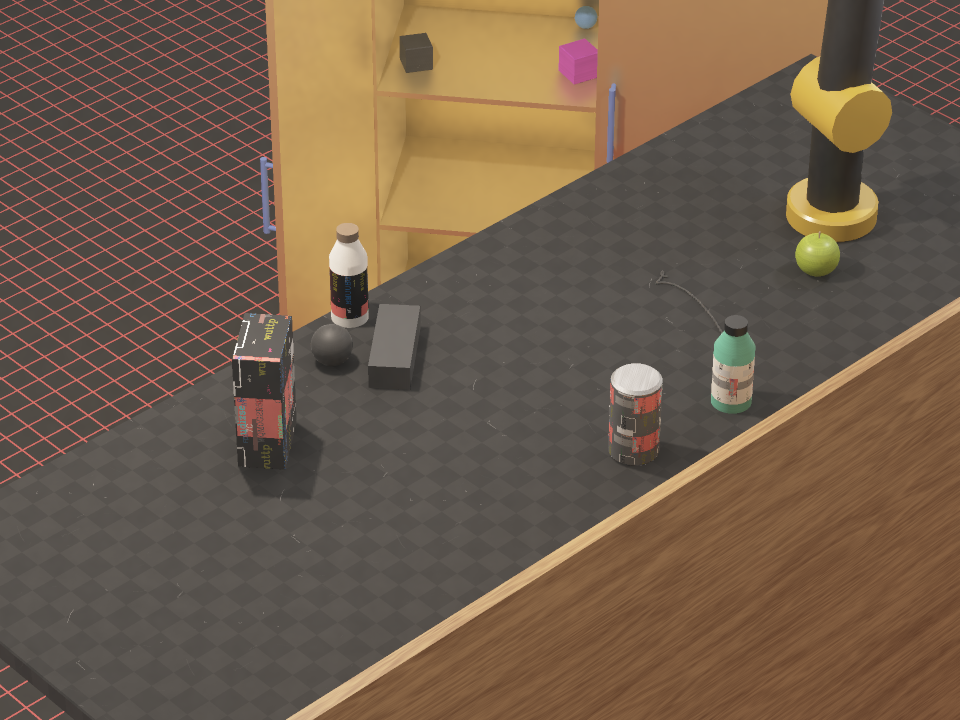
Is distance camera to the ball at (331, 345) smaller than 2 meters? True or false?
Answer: False
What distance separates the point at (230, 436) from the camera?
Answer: ~3.97 meters
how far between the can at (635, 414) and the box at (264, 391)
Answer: ~0.47 meters
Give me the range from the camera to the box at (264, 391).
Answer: ~3.84 meters
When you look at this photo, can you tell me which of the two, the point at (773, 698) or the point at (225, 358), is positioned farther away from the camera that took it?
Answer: The point at (225, 358)
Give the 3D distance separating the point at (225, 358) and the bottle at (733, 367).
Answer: ~1.74 meters
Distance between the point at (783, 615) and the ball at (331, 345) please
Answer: ~0.70 meters
